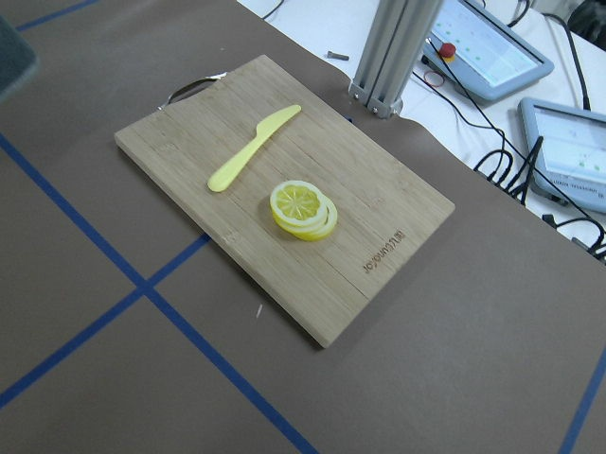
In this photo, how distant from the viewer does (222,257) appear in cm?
45.0

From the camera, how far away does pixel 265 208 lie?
1.547 ft

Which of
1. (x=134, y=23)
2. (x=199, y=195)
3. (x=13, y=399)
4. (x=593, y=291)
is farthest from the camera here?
(x=134, y=23)

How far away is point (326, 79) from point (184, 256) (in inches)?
13.08

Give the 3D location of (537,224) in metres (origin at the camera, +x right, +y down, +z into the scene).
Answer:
(0.290, -0.001, 0.545)

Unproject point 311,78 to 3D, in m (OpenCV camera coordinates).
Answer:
(0.011, -0.208, 0.615)

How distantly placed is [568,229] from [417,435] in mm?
439

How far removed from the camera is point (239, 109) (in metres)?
0.542

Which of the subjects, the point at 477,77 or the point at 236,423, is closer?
the point at 236,423

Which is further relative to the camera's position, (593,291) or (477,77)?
(477,77)

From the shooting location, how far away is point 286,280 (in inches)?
17.02

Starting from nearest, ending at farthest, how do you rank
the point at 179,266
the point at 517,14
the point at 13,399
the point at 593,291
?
the point at 13,399 → the point at 179,266 → the point at 593,291 → the point at 517,14

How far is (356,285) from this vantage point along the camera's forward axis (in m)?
0.443

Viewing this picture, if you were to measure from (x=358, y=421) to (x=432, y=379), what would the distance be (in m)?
0.085

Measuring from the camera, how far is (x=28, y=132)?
490 millimetres

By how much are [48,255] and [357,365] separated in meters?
0.313

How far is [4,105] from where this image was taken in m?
0.504

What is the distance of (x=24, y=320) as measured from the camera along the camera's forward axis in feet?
1.262

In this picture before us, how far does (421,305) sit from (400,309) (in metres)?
0.026

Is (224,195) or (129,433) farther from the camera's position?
(224,195)

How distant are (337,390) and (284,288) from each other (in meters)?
0.105

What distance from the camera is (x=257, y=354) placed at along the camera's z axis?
1.325 ft

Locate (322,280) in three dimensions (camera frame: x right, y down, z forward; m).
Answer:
(0.018, 0.055, 0.439)
